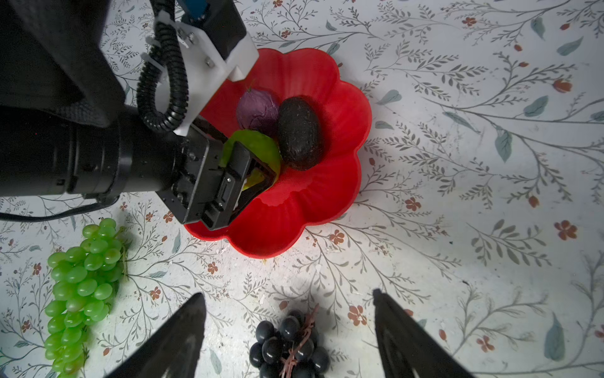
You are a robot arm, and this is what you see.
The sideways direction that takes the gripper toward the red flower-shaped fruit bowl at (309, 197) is right.
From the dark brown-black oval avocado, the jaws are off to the left as seen in the photo.
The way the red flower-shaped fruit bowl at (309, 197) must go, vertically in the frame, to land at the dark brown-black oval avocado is up.
